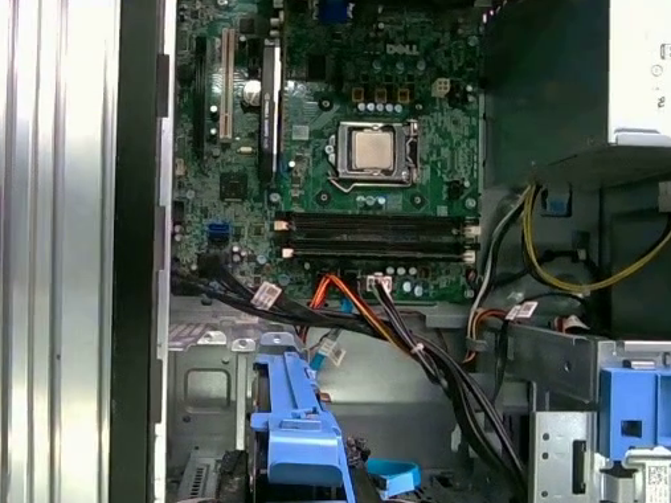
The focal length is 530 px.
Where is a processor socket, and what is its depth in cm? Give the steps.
Position in the image: (375, 152)
Opposite edges: (335, 152), (416, 154)
Apparent size = √((416 − 335)² + (154 − 152)²) = 81 px
Actual size ≈ 6.5 cm
Depth = focal length × actual size / apparent size = 530 × 6.5 / 81 = 42.5 cm
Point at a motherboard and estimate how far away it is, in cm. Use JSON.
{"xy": [328, 133], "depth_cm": 41.5}
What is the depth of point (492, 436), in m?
0.344
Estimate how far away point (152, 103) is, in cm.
25.5
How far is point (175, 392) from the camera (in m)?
0.421
